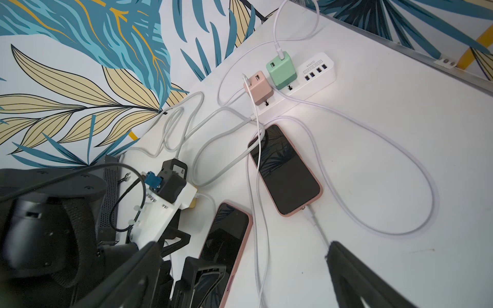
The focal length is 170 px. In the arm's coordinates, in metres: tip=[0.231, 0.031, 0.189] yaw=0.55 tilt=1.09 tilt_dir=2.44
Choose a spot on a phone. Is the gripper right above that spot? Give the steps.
Phone: at (291, 183)
Going straight down, the gripper lands at: (314, 257)
Error right in the image ~ -0.013 m
Error up in the image ~ 0.094 m
Image right, in the arm's axes = (cos(yaw), sin(yaw)) = (cos(0.55), sin(0.55)) = (0.853, 0.523)
Image up, in the arm's axes = (-sin(yaw), cos(yaw)) = (-0.523, 0.853)
Move = error right * image right + error up * image up = -0.013 * (0.853, 0.523) + 0.094 * (-0.523, 0.853) = (-0.060, 0.073) m
New position = tip + move = (0.231, 0.031) + (-0.060, 0.073) = (0.171, 0.104) m
Distance to move = sqrt((-0.060)**2 + 0.073**2) = 0.094 m
Lined up (within 0.02 m)? 0.094 >= 0.02, so no
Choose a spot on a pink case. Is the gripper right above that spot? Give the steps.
Pink case: at (286, 215)
Going straight down, the gripper lands at: (314, 257)
Error right in the image ~ -0.027 m
Error up in the image ~ 0.051 m
Image right, in the arm's axes = (cos(yaw), sin(yaw)) = (cos(0.55), sin(0.55)) = (0.853, 0.523)
Image up, in the arm's axes = (-sin(yaw), cos(yaw)) = (-0.523, 0.853)
Move = error right * image right + error up * image up = -0.027 * (0.853, 0.523) + 0.051 * (-0.523, 0.853) = (-0.050, 0.029) m
New position = tip + move = (0.231, 0.031) + (-0.050, 0.029) = (0.181, 0.060) m
Distance to move = sqrt((-0.050)**2 + 0.029**2) = 0.058 m
Lined up (within 0.02 m)? 0.058 >= 0.02, so no
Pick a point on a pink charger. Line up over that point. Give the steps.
Pink charger: at (261, 89)
Going straight down, the gripper lands at: (314, 257)
Error right in the image ~ -0.029 m
Error up in the image ~ 0.245 m
Image right, in the arm's axes = (cos(yaw), sin(yaw)) = (cos(0.55), sin(0.55)) = (0.853, 0.523)
Image up, in the arm's axes = (-sin(yaw), cos(yaw)) = (-0.523, 0.853)
Move = error right * image right + error up * image up = -0.029 * (0.853, 0.523) + 0.245 * (-0.523, 0.853) = (-0.153, 0.194) m
New position = tip + move = (0.231, 0.031) + (-0.153, 0.194) = (0.078, 0.225) m
Distance to move = sqrt((-0.153)**2 + 0.194**2) = 0.247 m
Lined up already (within 0.02 m)? 0.247 >= 0.02, so no
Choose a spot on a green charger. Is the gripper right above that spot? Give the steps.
Green charger: at (281, 69)
Going straight down, the gripper lands at: (314, 257)
Error right in the image ~ 0.013 m (as if seen from straight overhead; perspective puts the point's pixel left of the landing spot)
Error up in the image ~ 0.260 m
Image right, in the arm's axes = (cos(yaw), sin(yaw)) = (cos(0.55), sin(0.55)) = (0.853, 0.523)
Image up, in the arm's axes = (-sin(yaw), cos(yaw)) = (-0.523, 0.853)
Move = error right * image right + error up * image up = 0.013 * (0.853, 0.523) + 0.260 * (-0.523, 0.853) = (-0.125, 0.229) m
New position = tip + move = (0.231, 0.031) + (-0.125, 0.229) = (0.106, 0.260) m
Distance to move = sqrt((-0.125)**2 + 0.229**2) = 0.261 m
Lined up (within 0.02 m)? 0.261 >= 0.02, so no
